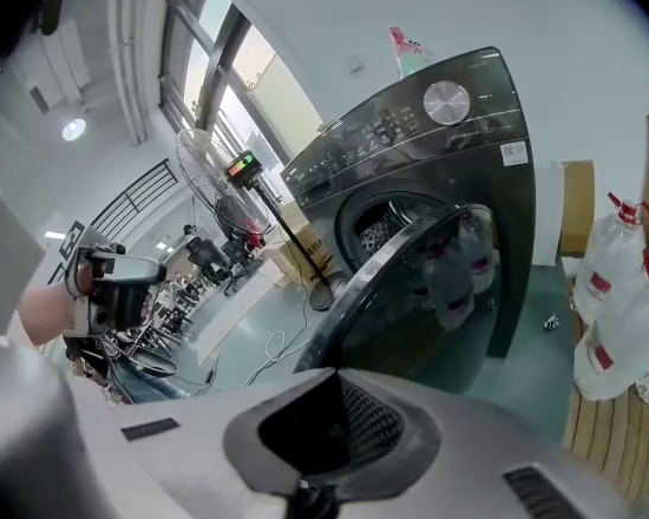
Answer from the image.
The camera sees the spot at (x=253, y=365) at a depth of 4 ft.
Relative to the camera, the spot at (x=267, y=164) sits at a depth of 7 ft.
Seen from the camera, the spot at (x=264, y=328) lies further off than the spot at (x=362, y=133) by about 4 ft.
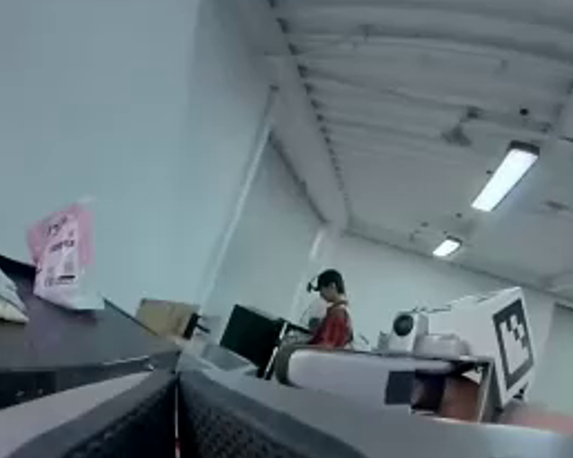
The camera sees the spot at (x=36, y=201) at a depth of 3 ft.
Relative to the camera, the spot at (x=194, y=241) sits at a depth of 7 ft.
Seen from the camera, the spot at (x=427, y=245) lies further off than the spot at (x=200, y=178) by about 11 ft.
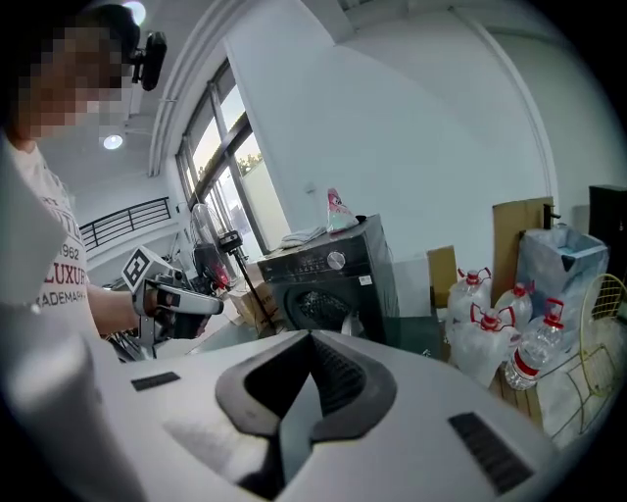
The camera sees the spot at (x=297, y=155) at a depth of 4 ft.
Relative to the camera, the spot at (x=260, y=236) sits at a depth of 8 ft.
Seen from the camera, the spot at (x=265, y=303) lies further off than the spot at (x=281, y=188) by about 1 ft.
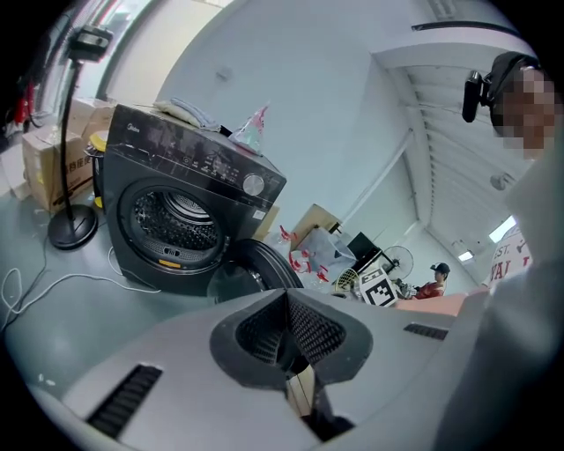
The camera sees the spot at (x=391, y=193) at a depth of 7 ft.
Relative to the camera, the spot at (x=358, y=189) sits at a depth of 5 ft.
